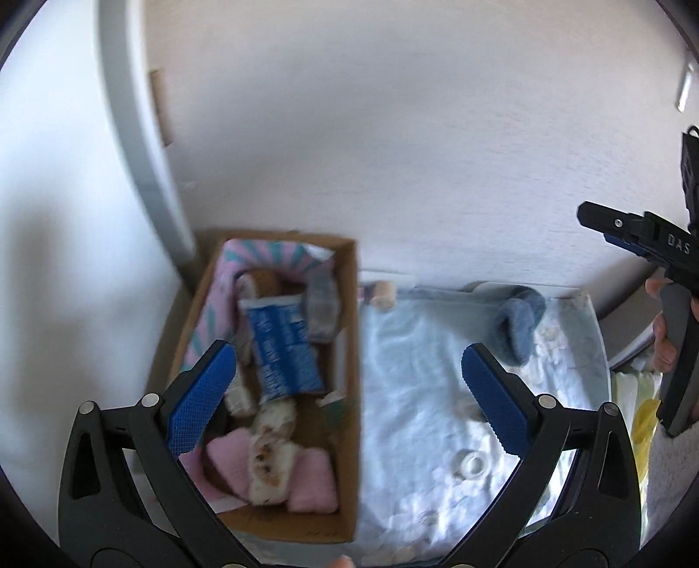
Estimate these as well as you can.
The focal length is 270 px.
(1) How far does pixel (249, 213) lie from the point of view of this shot? Reply in plain English.
Solution: I'd estimate 330 mm.
(2) How far does pixel (538, 375) lie from the point of view of this shot? Reply in plain English.
Solution: I'd estimate 362 mm.
(3) How far does pixel (205, 341) lie from the point of view of this shot? Reply in plain English.
Solution: I'd estimate 274 mm.
(4) How far does pixel (413, 360) lie from the point of view of this shot? Reply in plain English.
Solution: I'd estimate 377 mm.
(5) How far does pixel (268, 194) lie from the point of view of this shot? Reply in plain English.
Solution: I'd estimate 309 mm.
(6) How far does pixel (212, 356) lie from the point of view of this shot? Reply in plain English.
Solution: I'd estimate 91 mm.
(7) Pixel (267, 336) is how far from the camera? Reply in plain English.
Solution: Its depth is about 309 mm.
(8) What's the spatial distance between pixel (212, 356) and pixel (267, 336)? Reply in plain English.
Solution: It's about 225 mm.
